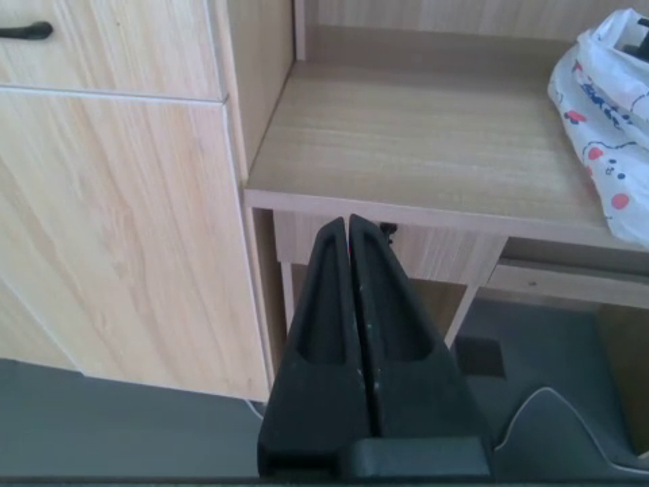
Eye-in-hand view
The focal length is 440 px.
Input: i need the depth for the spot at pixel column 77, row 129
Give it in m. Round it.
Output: about 0.43 meters
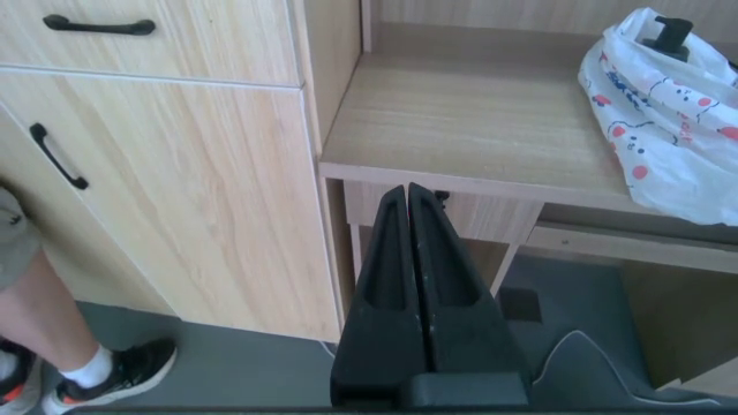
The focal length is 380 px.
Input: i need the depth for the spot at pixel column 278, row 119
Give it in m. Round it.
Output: about 0.43 meters
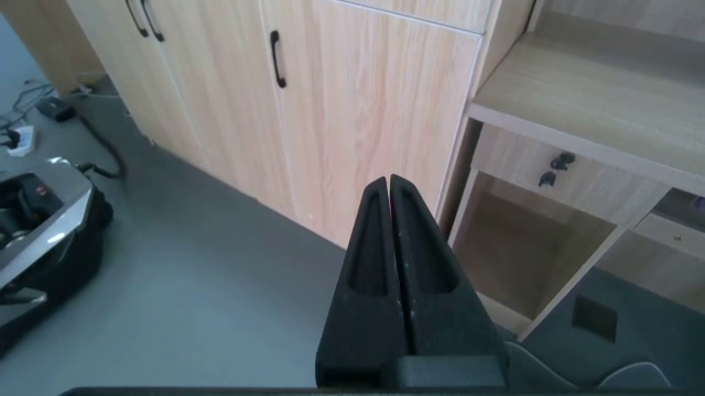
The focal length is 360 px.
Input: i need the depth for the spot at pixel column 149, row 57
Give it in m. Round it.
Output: about 0.89 meters
